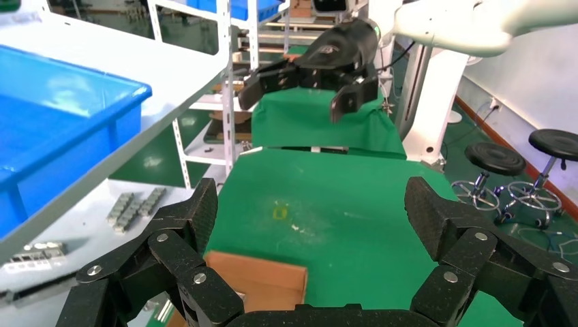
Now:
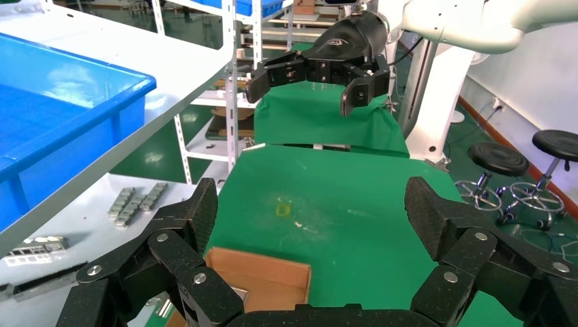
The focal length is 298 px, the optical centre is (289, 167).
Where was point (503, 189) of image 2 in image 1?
[501, 188]
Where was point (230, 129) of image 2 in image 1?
[226, 133]
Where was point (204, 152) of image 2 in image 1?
[202, 155]
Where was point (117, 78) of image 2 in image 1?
[114, 86]
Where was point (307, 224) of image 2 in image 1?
[304, 227]
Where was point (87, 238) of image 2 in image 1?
[86, 244]
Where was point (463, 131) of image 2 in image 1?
[461, 131]
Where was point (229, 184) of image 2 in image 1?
[227, 187]
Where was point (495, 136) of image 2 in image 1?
[492, 136]
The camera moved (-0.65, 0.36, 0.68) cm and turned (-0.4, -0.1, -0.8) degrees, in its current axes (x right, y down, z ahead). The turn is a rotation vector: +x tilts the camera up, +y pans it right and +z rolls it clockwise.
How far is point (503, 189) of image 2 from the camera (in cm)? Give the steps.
Same point in image 1: (501, 188)
Lens distortion: small
Corrected for the turn = (501, 188) rotated by (0.4, 0.1, 0.8) degrees = (501, 189)
Shift in x = 501 - 503 = -2 px, too small to triangulate
Depth ≈ 208.3 cm
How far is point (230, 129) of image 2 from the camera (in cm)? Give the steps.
Same point in image 1: (226, 133)
Lens distortion: small
Corrected for the turn = (226, 133) rotated by (0.4, 0.1, 0.8) degrees = (227, 130)
Shift in x = 227 - 230 = -3 px, too small to triangulate
Depth ≈ 81.4 cm
